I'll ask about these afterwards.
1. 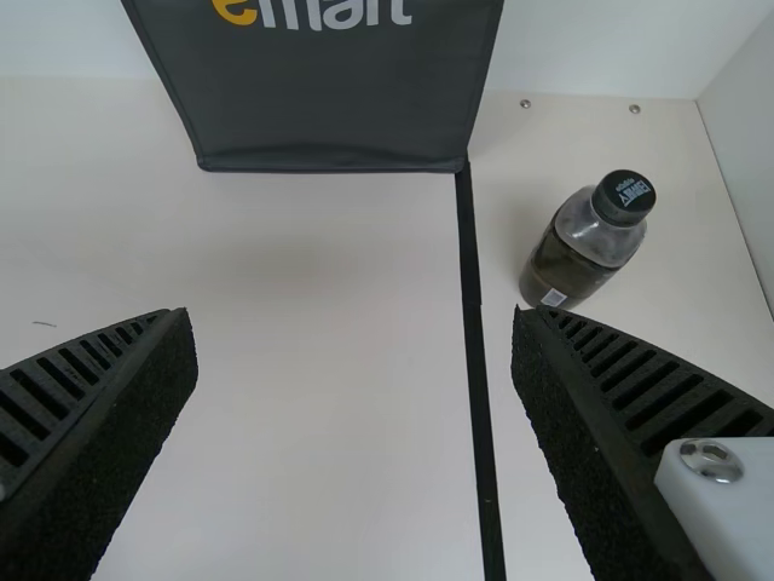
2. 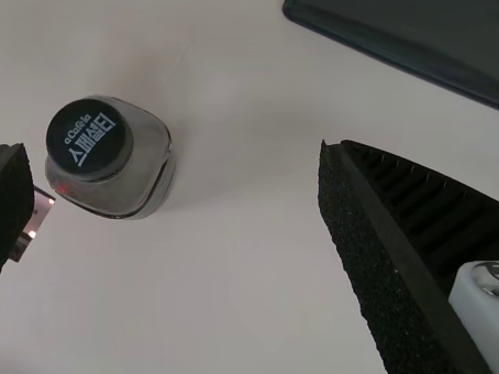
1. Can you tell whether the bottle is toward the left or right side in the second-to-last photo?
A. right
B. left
A. right
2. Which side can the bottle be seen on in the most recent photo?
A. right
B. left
B. left
